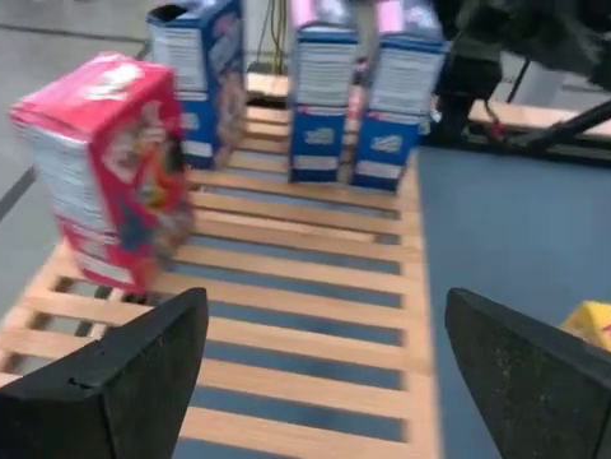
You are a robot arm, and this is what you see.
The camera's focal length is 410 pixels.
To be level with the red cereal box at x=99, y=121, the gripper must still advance 3.6 inches.
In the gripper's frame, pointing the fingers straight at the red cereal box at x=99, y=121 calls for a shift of 3.7 inches to the left and 1.6 inches up.
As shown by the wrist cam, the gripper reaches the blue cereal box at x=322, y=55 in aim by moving up.
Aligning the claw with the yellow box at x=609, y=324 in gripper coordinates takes 9.3 inches to the right and 4.6 inches down.
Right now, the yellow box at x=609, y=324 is 12.5 inches from the gripper tips.
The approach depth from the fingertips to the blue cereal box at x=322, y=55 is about 7.5 inches.
